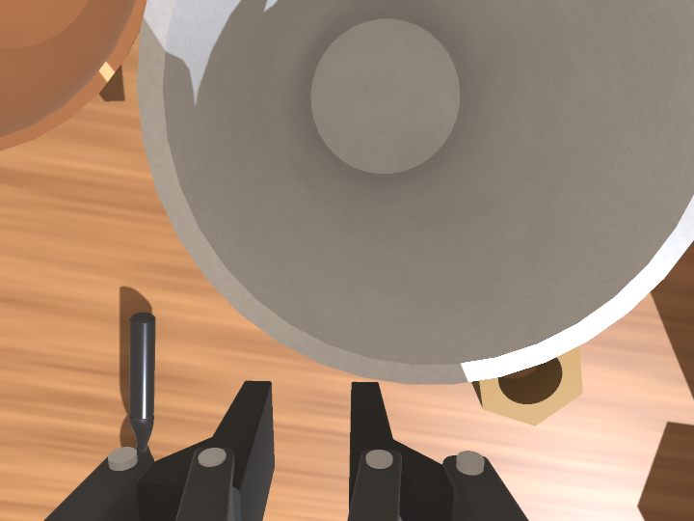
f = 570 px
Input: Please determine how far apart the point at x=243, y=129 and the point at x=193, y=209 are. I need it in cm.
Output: 3.2 centimeters
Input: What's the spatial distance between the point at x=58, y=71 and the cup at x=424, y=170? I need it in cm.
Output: 10.6 centimeters
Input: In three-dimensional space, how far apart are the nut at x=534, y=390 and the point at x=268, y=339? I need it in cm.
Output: 9.1 centimeters
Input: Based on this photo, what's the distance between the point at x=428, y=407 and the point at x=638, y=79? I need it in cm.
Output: 14.4 centimeters
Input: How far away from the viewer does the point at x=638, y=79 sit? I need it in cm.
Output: 8.2 centimeters
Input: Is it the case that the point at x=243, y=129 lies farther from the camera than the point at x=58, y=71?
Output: no
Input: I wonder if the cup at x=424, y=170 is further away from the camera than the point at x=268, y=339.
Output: no
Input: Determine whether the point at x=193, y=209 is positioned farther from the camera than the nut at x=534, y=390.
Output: no
